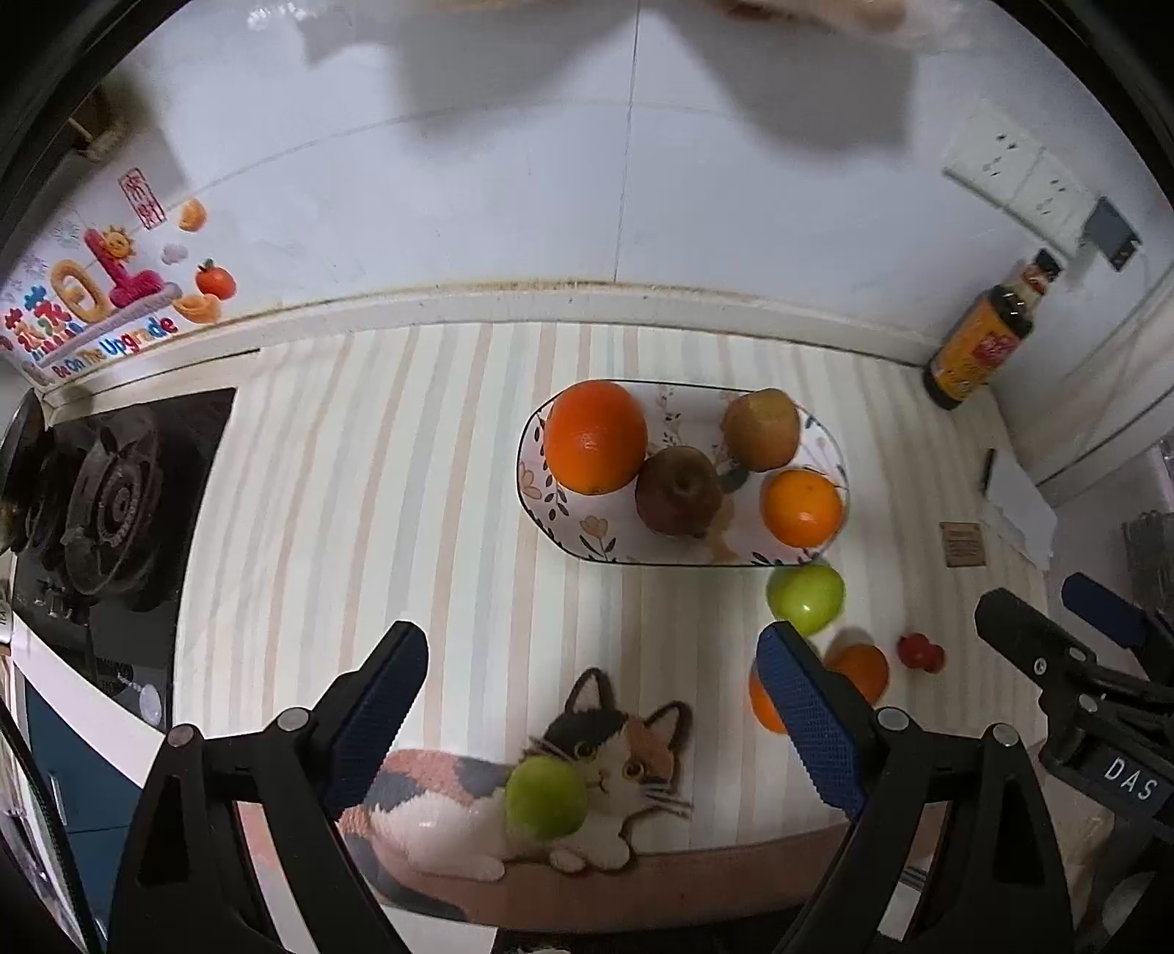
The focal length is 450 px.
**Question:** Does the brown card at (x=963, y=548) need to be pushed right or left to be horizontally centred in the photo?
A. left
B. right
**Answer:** A

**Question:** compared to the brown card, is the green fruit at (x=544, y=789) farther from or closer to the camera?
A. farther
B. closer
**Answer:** B

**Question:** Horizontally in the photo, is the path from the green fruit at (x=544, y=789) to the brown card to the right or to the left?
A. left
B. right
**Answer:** B

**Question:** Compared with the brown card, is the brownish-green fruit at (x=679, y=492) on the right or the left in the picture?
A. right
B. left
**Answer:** B

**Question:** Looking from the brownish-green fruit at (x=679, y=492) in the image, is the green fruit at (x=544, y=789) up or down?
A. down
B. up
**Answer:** A

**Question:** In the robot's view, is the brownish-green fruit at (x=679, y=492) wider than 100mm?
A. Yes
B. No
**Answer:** B

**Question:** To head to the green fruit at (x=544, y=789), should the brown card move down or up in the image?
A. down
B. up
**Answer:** A

